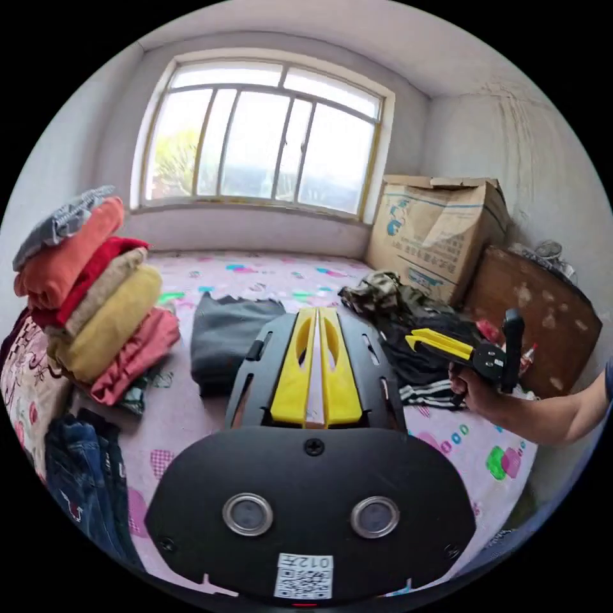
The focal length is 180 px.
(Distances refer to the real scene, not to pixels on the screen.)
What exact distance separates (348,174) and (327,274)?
1445mm

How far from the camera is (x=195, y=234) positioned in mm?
1520

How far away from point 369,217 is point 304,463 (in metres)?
2.35

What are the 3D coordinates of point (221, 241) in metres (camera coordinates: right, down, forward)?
(-0.892, -0.733, 1.640)

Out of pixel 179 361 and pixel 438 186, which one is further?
pixel 438 186

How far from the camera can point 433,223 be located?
45.36 inches

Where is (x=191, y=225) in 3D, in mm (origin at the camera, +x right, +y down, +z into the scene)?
(-1175, -878, 1460)

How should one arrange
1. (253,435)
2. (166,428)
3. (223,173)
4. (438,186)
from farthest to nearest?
(223,173), (438,186), (166,428), (253,435)

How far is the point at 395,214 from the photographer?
1.52 m

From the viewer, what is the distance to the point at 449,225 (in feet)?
3.35

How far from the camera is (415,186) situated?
1259 mm

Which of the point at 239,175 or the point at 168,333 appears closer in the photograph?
the point at 168,333

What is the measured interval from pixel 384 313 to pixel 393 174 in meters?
1.98

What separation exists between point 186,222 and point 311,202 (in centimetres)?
139.0

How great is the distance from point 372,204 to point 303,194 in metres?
0.83

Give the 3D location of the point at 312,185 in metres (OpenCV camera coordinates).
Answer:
(0.044, -1.447, 1.757)

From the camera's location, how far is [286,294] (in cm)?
100.7

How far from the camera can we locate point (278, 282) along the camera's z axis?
1.13m

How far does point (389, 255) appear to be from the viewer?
1619mm

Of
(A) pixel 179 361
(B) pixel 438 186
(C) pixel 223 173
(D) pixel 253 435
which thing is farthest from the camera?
(C) pixel 223 173

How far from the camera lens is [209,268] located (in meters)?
1.20

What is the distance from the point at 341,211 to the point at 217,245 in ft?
4.92

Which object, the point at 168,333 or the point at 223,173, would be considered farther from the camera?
the point at 223,173
